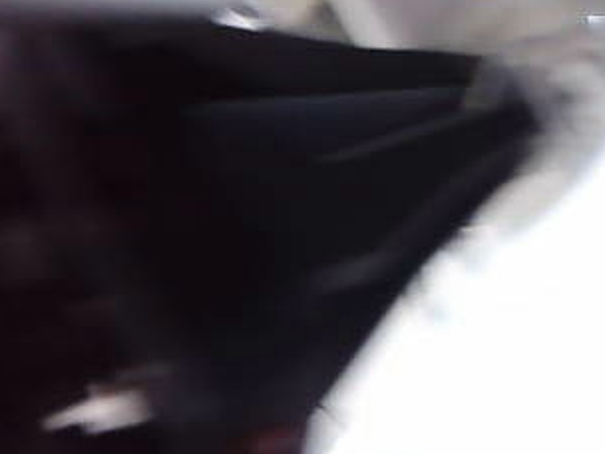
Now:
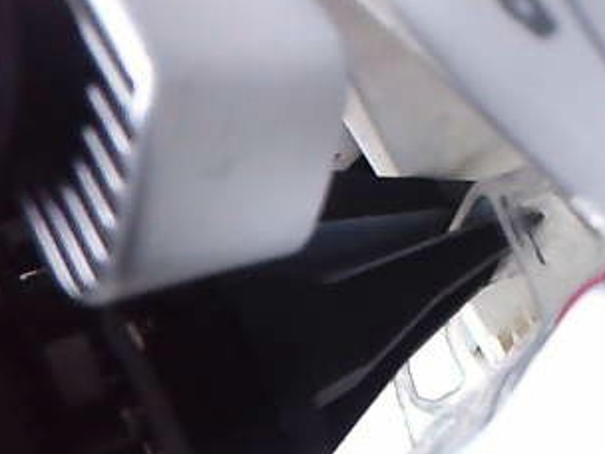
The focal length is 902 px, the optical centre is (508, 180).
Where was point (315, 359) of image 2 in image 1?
[316, 245]
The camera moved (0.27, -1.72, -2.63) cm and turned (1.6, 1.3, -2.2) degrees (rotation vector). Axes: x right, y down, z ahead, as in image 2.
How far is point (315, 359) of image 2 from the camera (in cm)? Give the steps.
Same point in image 1: (316, 245)
Lens distortion: small
Without the rotation = (316, 245) rotated by (-1.6, -1.3, 2.2) degrees = (291, 263)
Disparity in y = 263 - 359 = -96 px
Pixels from centre = 263 - 180 = 83 px
Depth = (focal length * move down - pixels from centre * move ahead) / disparity = (902 * (-1.72) - 83 * (-2.63)) / (-96) = (-1551.44 - (-218.29)) / (-96) = -1333.15 / (-96) = 13.9 cm
